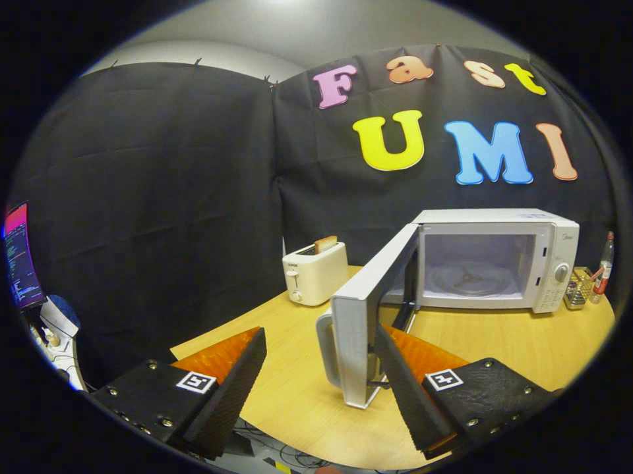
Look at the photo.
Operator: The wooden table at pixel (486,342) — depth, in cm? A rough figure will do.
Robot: 27cm.
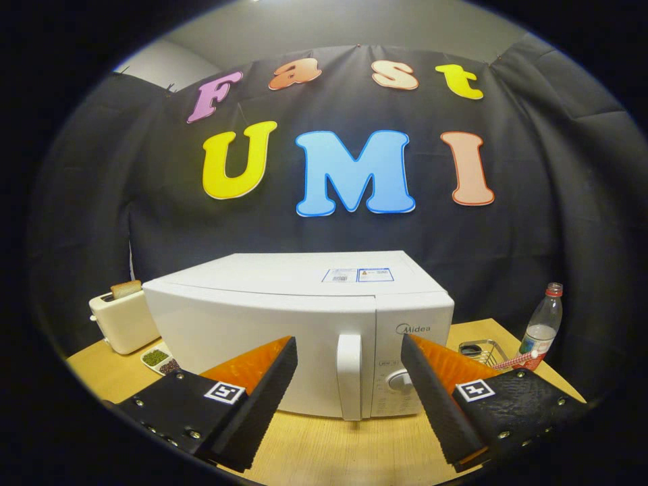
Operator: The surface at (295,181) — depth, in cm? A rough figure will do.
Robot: 64cm.
